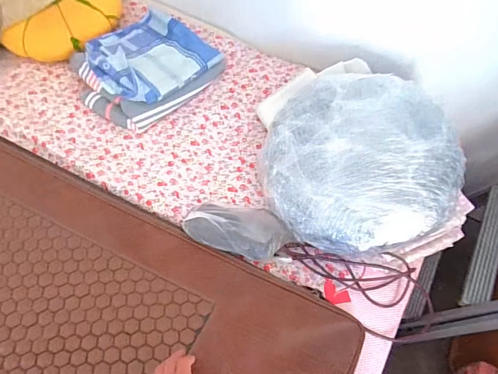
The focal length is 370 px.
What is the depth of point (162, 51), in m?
0.979
